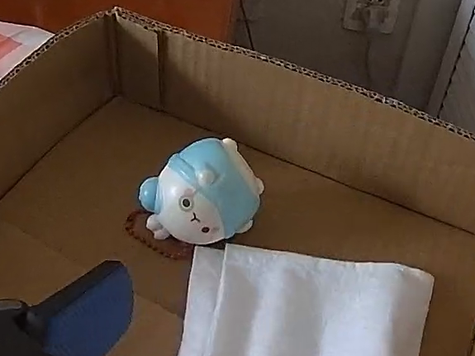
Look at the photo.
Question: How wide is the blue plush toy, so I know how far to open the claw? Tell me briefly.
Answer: Approximately 55 millimetres.

